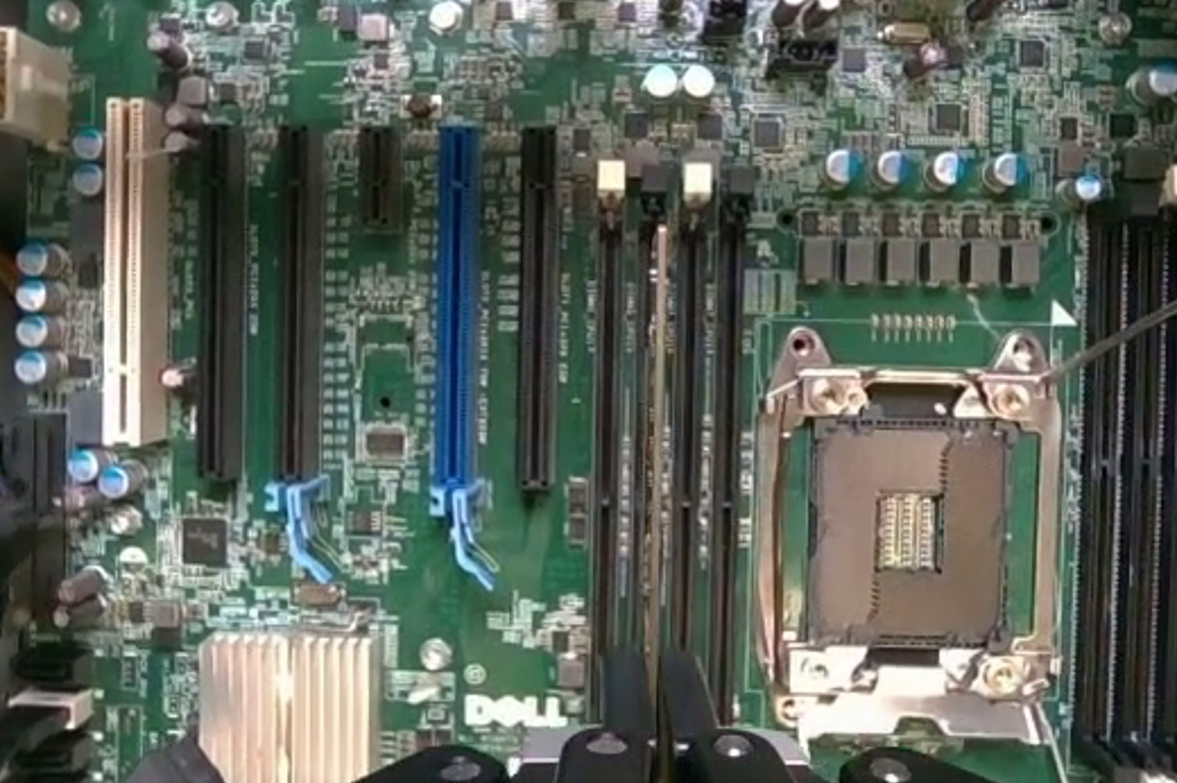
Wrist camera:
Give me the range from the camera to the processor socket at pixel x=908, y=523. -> Approx. 23.0 centimeters.
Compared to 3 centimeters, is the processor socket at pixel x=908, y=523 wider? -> Yes.
